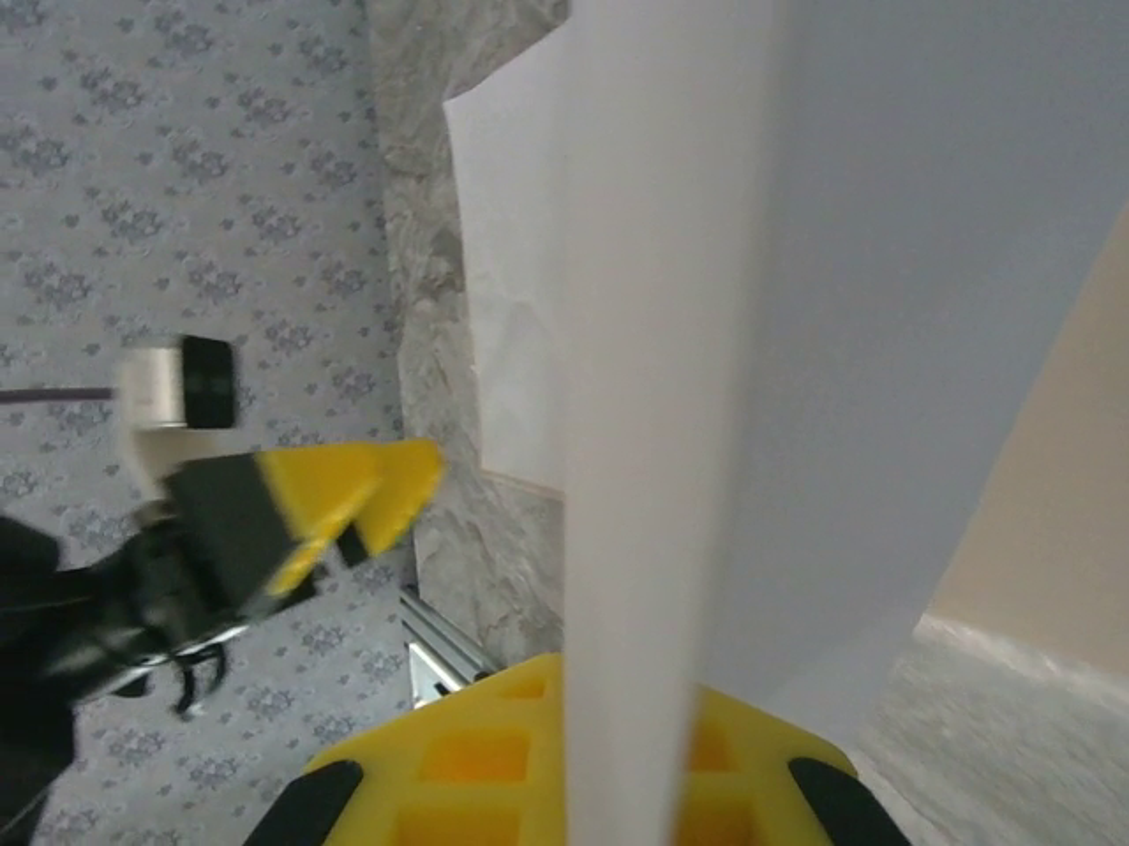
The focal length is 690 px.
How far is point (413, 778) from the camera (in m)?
0.063
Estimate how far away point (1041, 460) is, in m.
0.235
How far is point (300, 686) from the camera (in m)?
0.782
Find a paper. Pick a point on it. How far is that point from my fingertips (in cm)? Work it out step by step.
Where the fingertips would meet: pixel (574, 684), depth ≈ 9.3 cm
Paper: pixel (507, 148), depth ≈ 49.3 cm
Ahead = object depth - fingertip depth = 49.3 - 9.3 = 40.0 cm
Right of the fingertips ≈ -4.4 cm
Down from the fingertips ≈ -23.3 cm
Straight-line distance = √(ahead² + right² + down²) = √(40.0² + (-4.4)² + (-23.3)²) = 46.5 cm
